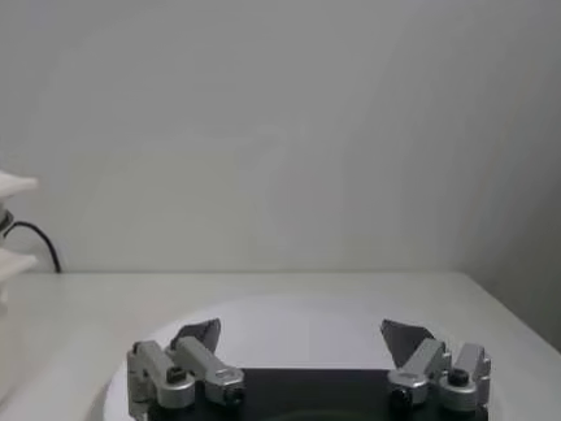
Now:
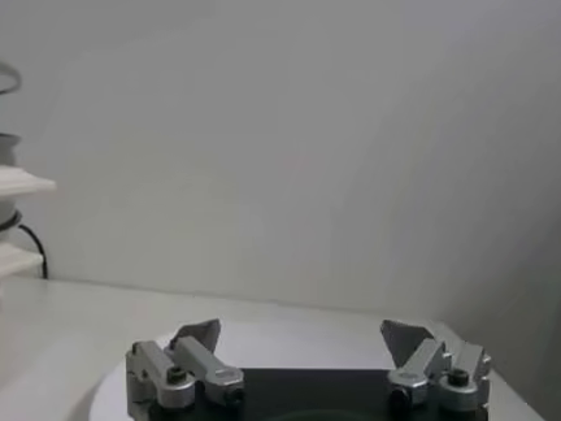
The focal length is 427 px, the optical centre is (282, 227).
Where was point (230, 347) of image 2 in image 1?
[245, 323]
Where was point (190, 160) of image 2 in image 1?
[183, 136]
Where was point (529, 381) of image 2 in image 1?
[557, 322]
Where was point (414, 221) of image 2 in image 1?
[424, 172]
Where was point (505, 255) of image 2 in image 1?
[523, 196]
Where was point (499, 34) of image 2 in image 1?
out of view
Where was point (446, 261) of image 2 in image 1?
[460, 210]
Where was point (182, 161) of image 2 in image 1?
[176, 138]
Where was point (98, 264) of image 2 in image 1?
[107, 253]
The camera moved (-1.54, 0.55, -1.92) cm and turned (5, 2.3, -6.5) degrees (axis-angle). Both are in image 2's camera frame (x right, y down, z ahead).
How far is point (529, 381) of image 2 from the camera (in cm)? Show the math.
Same point in image 1: (557, 322)
Lens distortion: small
Without the rotation = (557, 322) rotated by (-5, -2.3, 6.5) degrees = (526, 389)
Shift in y = 389 − 381 = 8 px, too small to triangulate
Estimated depth ≈ 68.9 cm
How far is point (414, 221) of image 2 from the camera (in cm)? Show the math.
Same point in image 1: (424, 172)
Lens distortion: small
Without the rotation = (424, 172) rotated by (-5, -2.3, 6.5) degrees = (408, 225)
Shift in x = 408 − 414 = -6 px, too small to triangulate
Estimated depth ≈ 64.2 cm
